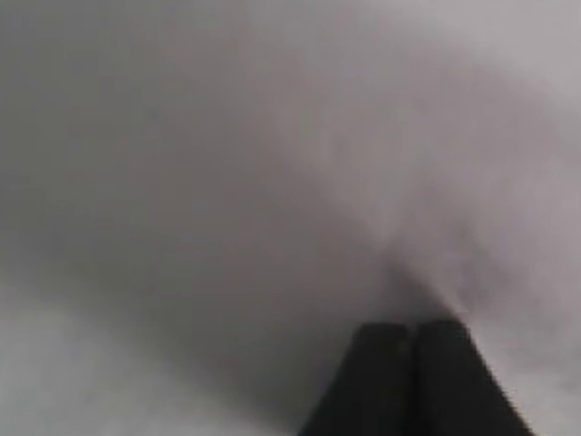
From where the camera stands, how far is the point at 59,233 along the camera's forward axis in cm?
12.7

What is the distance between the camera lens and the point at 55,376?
0.13m

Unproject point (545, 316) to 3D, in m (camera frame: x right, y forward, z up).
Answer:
(0.031, 0.116, -0.012)

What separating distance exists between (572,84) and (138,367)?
2.59 inches

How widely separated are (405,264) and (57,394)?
50mm

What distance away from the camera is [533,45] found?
0.11 metres

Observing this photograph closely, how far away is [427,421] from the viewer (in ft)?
0.31

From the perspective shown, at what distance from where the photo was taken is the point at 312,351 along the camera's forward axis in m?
0.12

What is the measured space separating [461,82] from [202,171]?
34 mm

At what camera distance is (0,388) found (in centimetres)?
13.5

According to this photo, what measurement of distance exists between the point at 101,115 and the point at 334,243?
0.109ft

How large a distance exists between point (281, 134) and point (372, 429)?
0.134 ft

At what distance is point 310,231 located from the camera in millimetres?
120

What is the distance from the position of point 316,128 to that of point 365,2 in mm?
17

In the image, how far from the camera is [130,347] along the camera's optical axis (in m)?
0.13

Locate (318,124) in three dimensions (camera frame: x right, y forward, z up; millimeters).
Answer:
(3, 116, 11)

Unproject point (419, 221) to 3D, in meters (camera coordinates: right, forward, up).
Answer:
(0.016, 0.117, -0.001)

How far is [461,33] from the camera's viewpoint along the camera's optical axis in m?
0.11
